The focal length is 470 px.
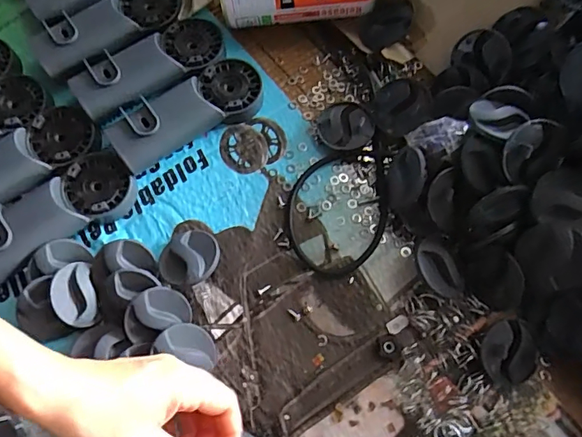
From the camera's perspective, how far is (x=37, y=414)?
0.851ft

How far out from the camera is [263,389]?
41.7 cm

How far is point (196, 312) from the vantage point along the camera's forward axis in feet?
1.441

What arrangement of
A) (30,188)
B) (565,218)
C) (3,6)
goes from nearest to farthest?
(565,218) → (30,188) → (3,6)

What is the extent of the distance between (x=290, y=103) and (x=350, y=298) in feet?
0.711

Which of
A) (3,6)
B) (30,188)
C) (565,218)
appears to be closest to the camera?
(565,218)

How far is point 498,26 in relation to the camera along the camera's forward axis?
460 mm

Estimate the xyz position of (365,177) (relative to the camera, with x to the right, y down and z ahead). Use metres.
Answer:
(0.076, -0.042, 0.479)

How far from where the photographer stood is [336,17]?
1.676 feet

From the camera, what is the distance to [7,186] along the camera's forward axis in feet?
1.441

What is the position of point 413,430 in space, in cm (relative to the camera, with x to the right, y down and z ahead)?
(10.4, 18.1, 40.1)

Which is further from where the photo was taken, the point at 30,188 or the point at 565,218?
the point at 30,188

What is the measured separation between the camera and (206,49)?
1.660 ft

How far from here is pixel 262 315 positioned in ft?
1.427

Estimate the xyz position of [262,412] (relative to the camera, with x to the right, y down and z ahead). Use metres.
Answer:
(-0.025, 0.170, 0.413)

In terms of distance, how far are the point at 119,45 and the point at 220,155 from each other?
0.156 metres

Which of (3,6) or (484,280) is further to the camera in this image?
(3,6)

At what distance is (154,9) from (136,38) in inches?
2.00

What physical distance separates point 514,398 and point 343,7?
41.1 cm

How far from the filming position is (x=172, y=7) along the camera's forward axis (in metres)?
0.524

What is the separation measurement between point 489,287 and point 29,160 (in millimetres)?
437

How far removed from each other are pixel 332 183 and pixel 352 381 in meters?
0.189
